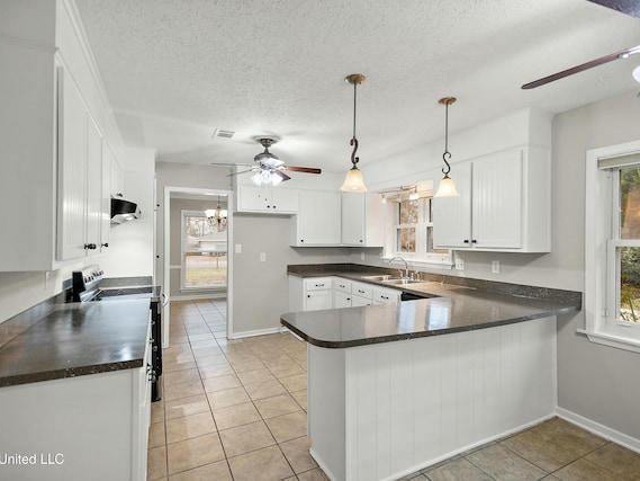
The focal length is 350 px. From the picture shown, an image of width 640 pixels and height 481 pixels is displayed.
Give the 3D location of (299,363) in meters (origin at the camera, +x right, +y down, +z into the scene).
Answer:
(-0.22, 1.34, 3.80)

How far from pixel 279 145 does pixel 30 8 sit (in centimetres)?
248

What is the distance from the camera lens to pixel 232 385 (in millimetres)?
3243

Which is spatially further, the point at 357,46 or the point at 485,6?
the point at 357,46

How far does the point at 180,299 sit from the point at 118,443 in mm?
6803

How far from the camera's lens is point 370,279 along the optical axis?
399cm

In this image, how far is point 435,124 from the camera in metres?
2.99

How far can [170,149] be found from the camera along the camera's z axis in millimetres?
3823

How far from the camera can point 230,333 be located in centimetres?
474

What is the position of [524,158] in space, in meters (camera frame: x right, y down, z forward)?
(1.55, -0.62, 2.62)

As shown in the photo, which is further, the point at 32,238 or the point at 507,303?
the point at 507,303

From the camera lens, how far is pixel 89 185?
1927mm

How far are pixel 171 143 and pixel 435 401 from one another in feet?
10.9

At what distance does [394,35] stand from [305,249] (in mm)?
3725

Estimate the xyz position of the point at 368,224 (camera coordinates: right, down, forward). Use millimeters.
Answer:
(647, -210, 4647)

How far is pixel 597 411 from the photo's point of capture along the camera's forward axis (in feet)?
7.97

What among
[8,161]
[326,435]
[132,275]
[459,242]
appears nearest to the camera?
[8,161]

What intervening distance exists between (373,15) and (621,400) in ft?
9.33

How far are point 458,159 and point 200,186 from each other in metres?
3.16

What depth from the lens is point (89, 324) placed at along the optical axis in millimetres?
1896

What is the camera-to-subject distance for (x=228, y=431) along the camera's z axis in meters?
2.48

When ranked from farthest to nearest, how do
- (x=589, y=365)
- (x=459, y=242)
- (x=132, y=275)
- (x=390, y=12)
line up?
(x=132, y=275)
(x=459, y=242)
(x=589, y=365)
(x=390, y=12)

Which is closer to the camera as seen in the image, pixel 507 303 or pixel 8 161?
pixel 8 161
